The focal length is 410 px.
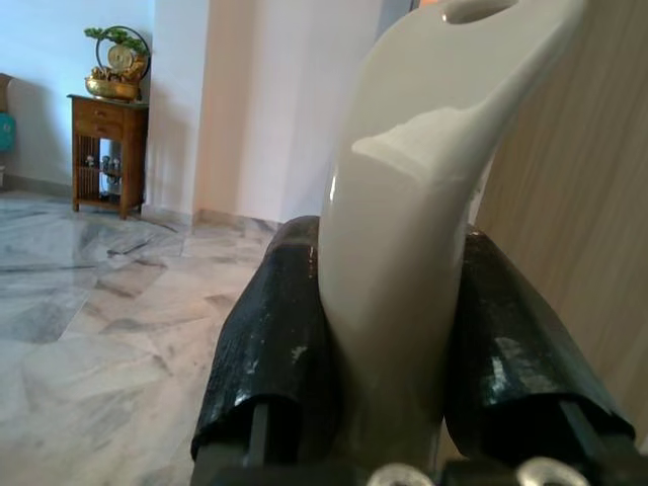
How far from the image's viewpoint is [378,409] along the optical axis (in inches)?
2.47

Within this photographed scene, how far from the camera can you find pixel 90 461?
2.956 feet

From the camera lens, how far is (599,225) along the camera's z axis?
680mm

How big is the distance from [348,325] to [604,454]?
49 mm

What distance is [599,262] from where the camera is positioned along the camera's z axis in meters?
0.704

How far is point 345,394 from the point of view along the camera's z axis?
6.3 cm

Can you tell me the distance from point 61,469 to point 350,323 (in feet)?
3.587

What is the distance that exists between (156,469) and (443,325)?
1064mm

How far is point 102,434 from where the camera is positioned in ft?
3.202

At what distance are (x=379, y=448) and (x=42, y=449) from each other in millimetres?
1143

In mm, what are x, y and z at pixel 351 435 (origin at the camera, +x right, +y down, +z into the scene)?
(5, 32, 65)

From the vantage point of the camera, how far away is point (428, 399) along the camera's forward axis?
2.49 inches

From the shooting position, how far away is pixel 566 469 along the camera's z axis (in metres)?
0.067

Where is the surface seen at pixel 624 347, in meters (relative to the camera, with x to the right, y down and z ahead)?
(0.553, 0.205, 0.751)

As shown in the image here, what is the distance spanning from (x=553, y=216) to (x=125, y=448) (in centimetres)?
103.3

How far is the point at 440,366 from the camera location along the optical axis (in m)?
0.062

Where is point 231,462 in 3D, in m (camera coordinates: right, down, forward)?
(-0.017, 0.042, 0.075)
